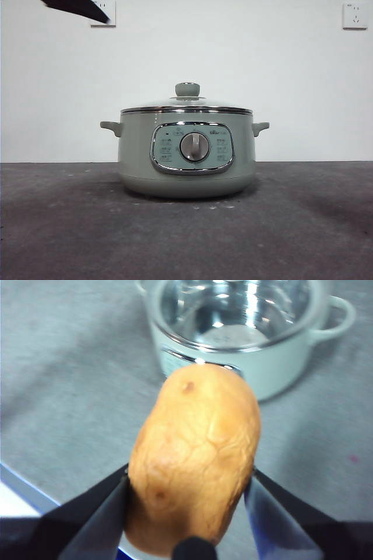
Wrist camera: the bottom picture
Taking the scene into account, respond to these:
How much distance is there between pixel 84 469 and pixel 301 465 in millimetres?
314

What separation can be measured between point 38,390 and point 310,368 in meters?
0.478

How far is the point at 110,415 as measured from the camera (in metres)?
0.437

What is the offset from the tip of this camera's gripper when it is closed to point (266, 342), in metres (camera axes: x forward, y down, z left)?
(0.167, -0.114, -0.086)

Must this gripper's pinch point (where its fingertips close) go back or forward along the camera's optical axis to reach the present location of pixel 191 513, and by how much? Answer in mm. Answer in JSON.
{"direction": "back", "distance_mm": 37}

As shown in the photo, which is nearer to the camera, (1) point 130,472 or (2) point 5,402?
(1) point 130,472

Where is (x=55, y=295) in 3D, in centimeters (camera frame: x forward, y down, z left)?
(61.1, -28.7, 31.5)

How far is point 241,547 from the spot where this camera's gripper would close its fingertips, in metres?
0.239

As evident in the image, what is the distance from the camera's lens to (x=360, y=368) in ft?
1.399

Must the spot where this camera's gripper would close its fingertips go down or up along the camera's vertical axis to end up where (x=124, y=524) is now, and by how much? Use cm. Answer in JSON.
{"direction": "down", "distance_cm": 1.9}

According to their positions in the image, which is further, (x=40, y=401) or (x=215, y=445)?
(x=40, y=401)

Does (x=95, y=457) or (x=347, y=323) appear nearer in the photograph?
(x=347, y=323)

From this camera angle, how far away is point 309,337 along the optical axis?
0.327 m

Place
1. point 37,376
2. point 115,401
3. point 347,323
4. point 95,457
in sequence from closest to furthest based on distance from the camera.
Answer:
point 347,323 < point 95,457 < point 115,401 < point 37,376

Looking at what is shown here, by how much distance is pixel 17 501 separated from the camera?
387 millimetres

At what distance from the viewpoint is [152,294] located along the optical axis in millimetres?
380

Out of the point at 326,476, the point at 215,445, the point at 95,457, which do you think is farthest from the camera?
the point at 95,457

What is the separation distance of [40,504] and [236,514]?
0.279 meters

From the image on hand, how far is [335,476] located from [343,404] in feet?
0.380

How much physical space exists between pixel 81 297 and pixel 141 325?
181mm

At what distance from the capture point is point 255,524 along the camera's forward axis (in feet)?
0.364

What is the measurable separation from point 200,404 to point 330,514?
1.024ft

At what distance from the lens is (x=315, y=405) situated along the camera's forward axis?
0.404 meters

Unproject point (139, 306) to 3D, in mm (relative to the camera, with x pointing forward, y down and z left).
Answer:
(560, -238, 110)

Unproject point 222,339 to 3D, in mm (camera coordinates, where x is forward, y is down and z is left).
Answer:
(466, -141, -55)

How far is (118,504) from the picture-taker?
0.342ft

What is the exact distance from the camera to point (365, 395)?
1.320 feet
